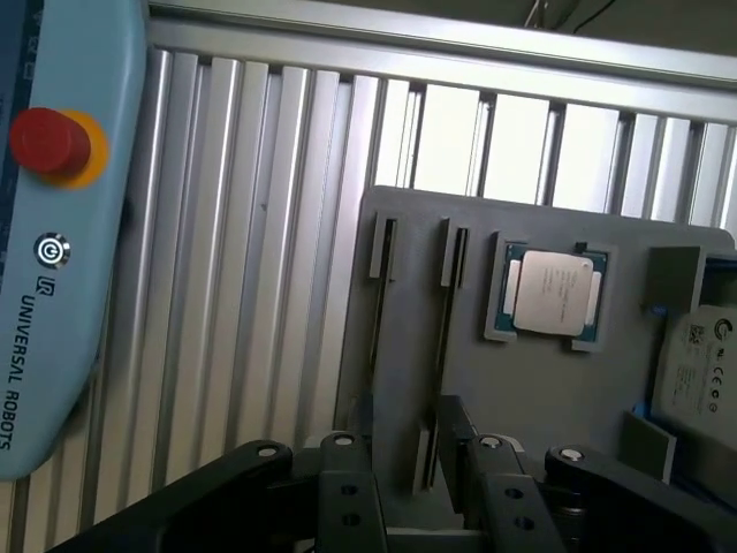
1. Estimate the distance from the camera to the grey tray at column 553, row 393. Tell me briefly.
Around 254mm.
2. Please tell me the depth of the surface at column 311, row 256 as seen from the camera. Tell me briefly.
I'd estimate 260mm.
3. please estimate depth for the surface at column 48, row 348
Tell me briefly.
That's 222mm.
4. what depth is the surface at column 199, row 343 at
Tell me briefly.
262mm or so.
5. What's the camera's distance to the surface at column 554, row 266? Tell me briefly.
236mm or so.
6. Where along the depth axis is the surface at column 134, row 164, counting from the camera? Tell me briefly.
About 258mm.
